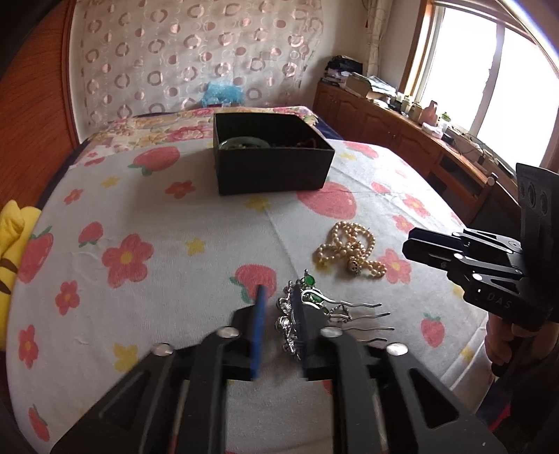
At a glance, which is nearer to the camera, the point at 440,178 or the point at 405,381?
the point at 405,381

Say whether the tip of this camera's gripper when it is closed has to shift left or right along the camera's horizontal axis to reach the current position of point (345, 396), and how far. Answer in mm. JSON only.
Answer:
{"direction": "right", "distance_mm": 19}

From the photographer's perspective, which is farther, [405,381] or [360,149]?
[360,149]

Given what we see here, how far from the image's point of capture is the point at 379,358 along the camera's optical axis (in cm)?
6.9

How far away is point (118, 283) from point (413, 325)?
259 mm

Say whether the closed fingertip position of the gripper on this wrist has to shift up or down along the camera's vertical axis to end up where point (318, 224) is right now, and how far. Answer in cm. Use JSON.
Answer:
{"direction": "up", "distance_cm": 4.9}

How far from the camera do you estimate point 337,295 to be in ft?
0.56

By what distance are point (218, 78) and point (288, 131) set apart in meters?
1.88

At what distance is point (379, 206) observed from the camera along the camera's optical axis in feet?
0.87

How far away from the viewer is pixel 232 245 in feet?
0.61

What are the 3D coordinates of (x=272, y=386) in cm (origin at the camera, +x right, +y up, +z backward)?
(-0.4, -9.7, -11.5)

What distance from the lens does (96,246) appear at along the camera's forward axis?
155mm

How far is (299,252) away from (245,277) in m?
0.06

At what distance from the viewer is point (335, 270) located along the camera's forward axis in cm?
18.5

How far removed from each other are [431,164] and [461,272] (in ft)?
4.34

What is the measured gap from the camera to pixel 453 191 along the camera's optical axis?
93.8 centimetres

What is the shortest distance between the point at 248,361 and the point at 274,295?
9.1cm

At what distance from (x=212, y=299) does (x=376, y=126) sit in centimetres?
170.7

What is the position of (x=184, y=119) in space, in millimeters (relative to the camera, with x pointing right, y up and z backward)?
(-560, 696, -1045)

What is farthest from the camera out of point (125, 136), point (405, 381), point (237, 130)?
point (125, 136)

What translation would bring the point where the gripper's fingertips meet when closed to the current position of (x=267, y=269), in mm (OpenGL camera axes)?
(-10, 9, -45)

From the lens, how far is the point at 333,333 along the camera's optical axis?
0.08 metres

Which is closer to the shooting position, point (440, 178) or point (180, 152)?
point (180, 152)

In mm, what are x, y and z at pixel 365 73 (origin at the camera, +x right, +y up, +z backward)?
(838, 1589, -1498)

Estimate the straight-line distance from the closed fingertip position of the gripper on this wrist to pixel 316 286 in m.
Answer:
0.05

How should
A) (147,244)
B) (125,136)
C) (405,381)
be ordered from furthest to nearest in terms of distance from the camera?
(125,136) > (147,244) > (405,381)

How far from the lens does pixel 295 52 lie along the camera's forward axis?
4.846 feet
